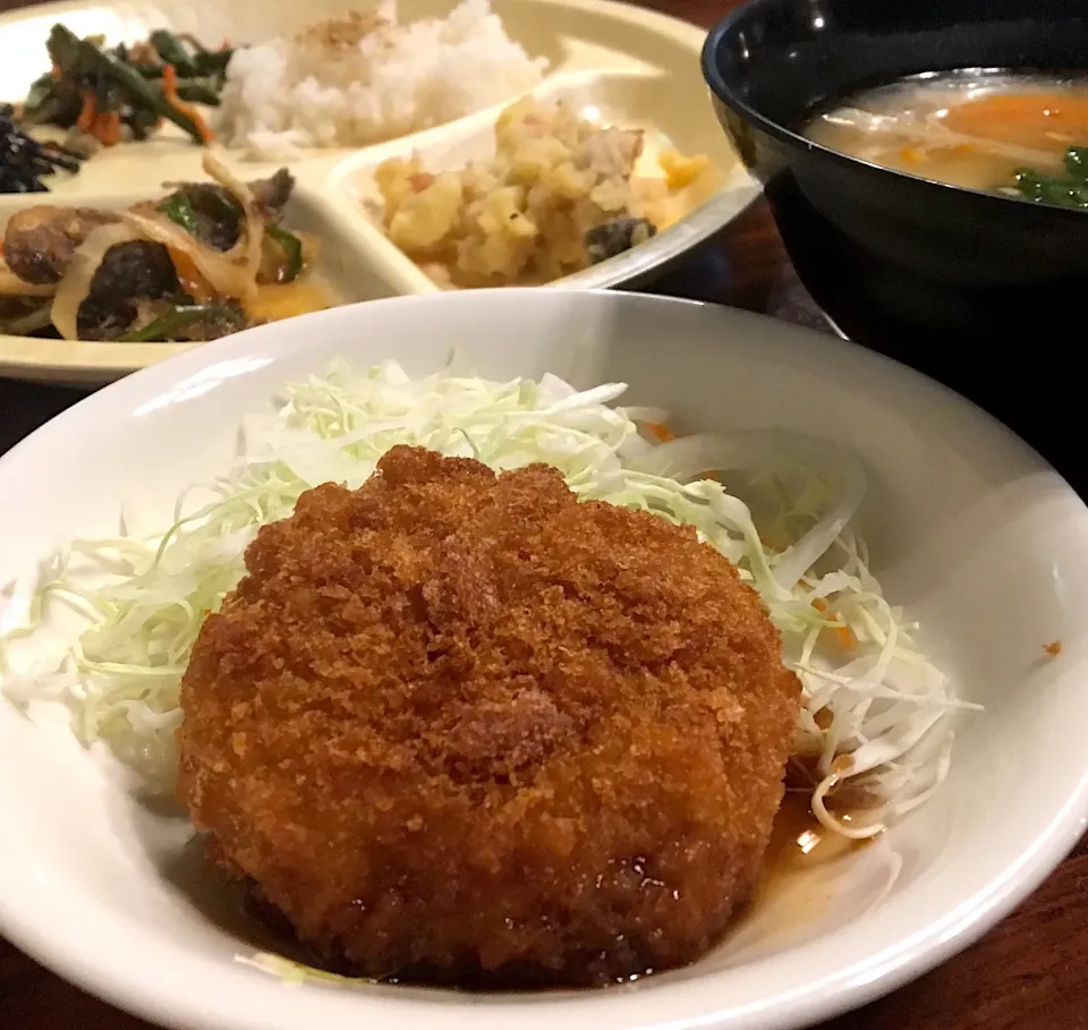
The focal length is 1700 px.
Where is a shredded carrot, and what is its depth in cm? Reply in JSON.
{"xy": [181, 103], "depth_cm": 47.0}
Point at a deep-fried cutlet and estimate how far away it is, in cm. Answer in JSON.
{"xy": [487, 729], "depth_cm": 23.2}
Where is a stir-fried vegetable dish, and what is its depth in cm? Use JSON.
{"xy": [126, 86], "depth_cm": 45.7}
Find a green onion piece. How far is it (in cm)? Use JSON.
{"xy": [180, 322], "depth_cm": 36.7}
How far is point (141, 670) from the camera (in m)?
0.257
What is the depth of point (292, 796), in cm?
23.1
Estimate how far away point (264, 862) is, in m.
0.230
